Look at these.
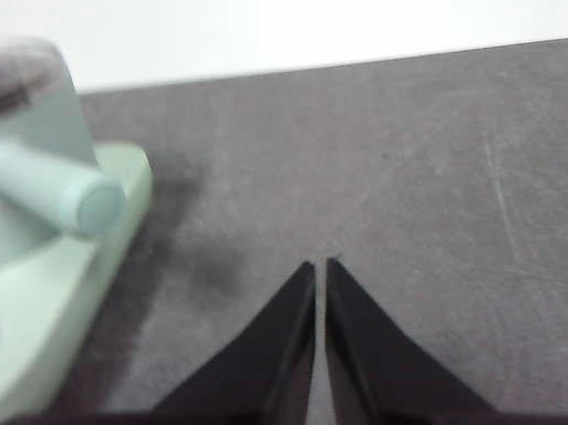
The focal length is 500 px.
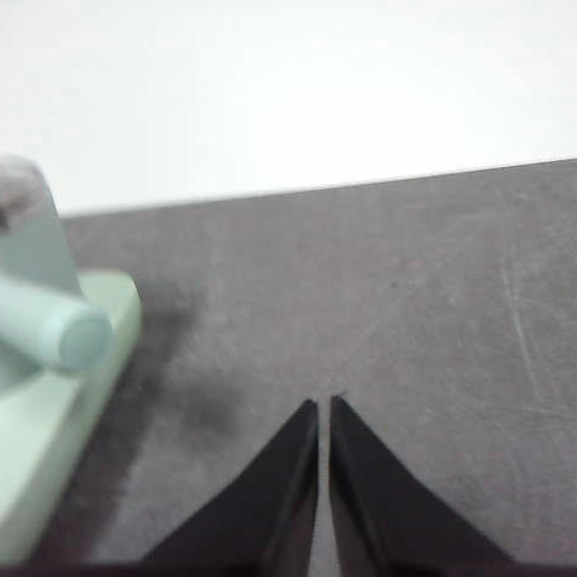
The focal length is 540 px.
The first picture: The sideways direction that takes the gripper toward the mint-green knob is left.
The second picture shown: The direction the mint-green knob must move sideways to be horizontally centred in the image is right.
